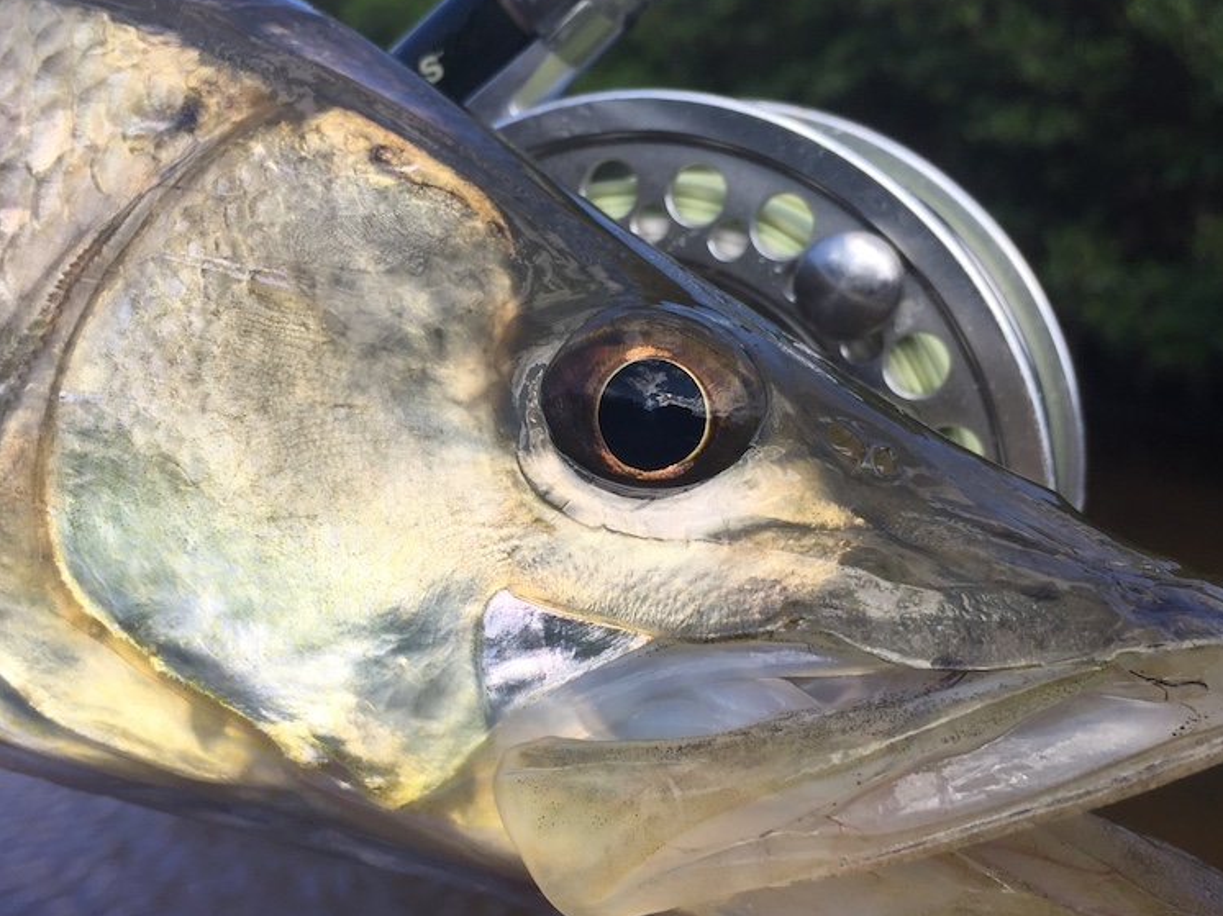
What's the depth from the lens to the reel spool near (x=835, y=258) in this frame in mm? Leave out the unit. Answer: 231
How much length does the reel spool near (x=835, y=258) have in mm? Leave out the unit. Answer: 93
